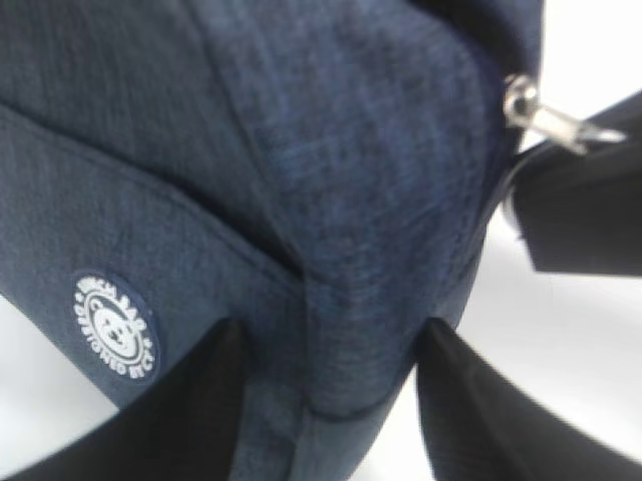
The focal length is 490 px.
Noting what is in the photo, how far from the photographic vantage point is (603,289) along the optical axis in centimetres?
28.8

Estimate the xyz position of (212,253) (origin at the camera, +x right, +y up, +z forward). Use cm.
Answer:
(-2.3, -0.6, 10.6)

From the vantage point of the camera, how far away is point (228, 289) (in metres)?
0.109

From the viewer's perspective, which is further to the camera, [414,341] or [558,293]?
[558,293]

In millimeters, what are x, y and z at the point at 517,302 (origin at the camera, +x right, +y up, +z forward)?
(108, -43, 273)

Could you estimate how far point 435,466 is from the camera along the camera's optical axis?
0.104 meters

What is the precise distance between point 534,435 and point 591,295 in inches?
9.65

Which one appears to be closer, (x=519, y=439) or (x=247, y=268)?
(x=519, y=439)

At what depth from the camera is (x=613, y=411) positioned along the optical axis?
9.76 inches

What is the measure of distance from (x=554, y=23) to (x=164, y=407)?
1.545 ft

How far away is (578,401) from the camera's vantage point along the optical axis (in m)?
0.248

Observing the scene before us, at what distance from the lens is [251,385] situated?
120 mm

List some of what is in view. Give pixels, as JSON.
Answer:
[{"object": "white logo", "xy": [115, 326]}]

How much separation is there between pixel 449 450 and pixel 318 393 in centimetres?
2.8

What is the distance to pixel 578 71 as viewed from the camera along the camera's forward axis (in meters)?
0.405

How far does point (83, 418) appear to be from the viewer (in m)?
0.207

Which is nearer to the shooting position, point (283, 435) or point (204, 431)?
point (204, 431)

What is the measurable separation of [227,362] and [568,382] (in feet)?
0.703
